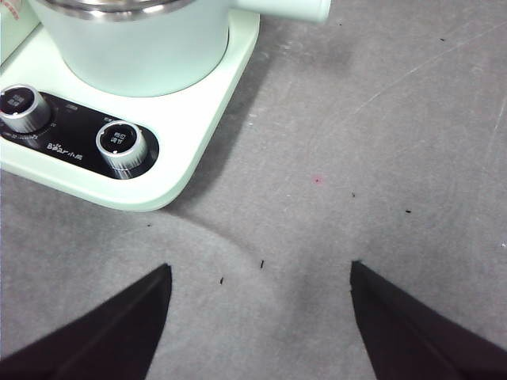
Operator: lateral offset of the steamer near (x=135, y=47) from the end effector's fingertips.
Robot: left by 9.0 cm
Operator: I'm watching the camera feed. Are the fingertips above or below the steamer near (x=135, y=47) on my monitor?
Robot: below
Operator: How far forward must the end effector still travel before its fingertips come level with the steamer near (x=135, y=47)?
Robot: ~17.4 cm
